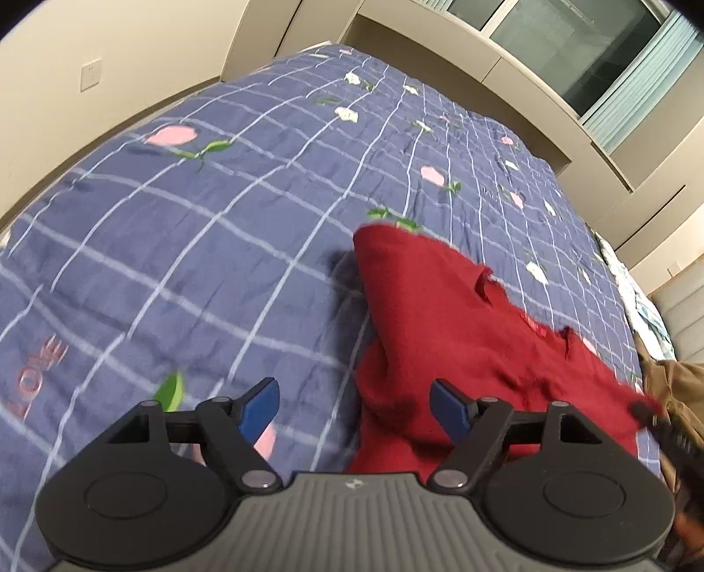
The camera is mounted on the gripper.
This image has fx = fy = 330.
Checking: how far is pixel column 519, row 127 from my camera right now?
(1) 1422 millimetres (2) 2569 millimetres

1

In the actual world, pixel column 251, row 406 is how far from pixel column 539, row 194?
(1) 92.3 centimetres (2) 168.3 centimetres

1

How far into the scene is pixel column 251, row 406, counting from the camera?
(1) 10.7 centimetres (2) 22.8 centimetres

1

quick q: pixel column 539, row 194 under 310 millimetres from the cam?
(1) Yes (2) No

2

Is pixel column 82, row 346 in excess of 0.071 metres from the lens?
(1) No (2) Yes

2

